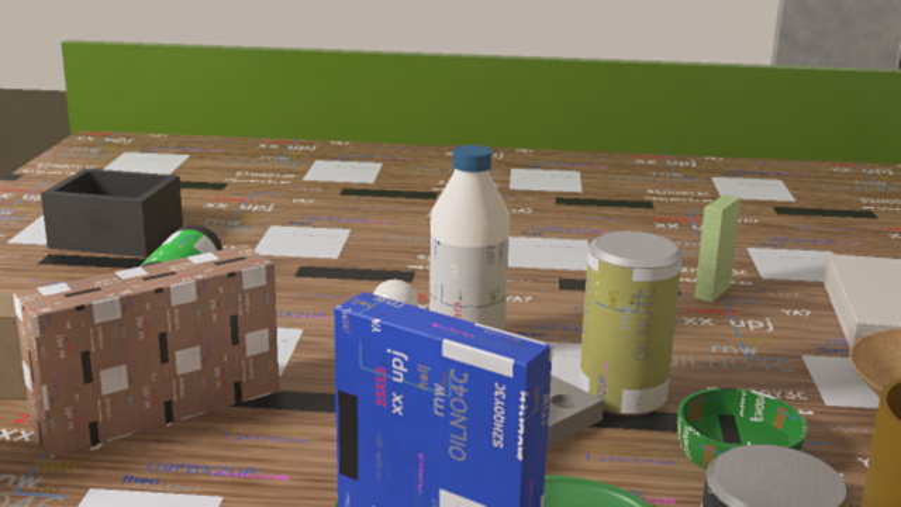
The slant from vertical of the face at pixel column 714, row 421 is 88 degrees.
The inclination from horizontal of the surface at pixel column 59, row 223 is 90 degrees.
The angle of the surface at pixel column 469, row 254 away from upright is 0 degrees.
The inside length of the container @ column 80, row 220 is 88 mm.
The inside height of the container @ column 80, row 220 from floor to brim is 49 mm.
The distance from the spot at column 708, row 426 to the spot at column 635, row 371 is 64 mm.
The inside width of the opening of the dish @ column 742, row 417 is 80 mm.
